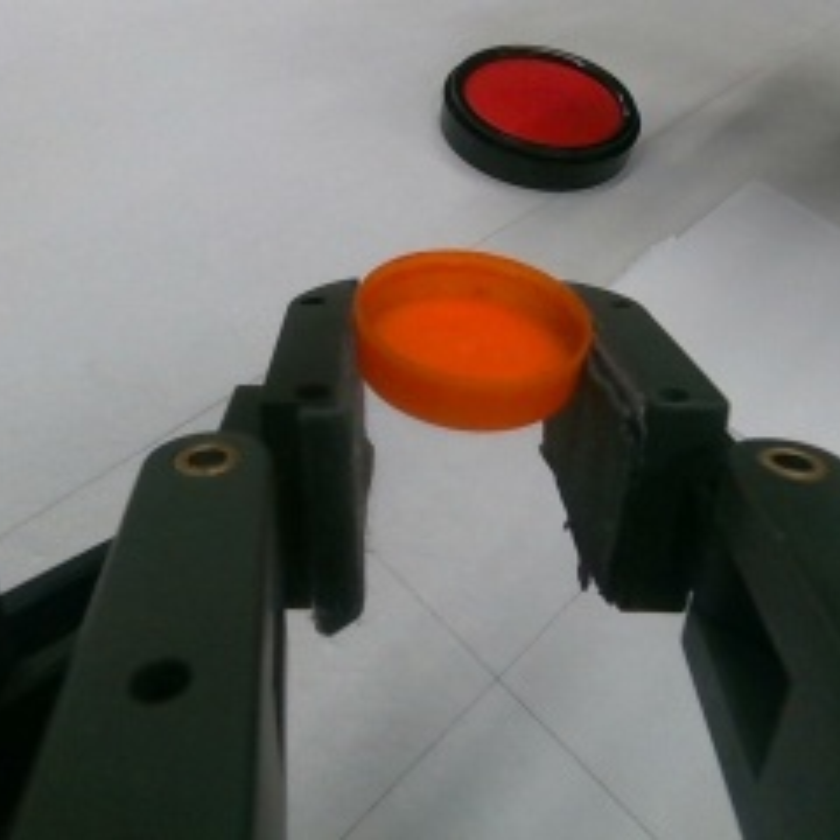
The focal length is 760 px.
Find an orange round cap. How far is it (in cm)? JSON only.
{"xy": [470, 323], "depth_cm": 11.1}
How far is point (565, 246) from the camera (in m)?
0.234
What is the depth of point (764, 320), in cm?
22.4
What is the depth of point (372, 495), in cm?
17.5
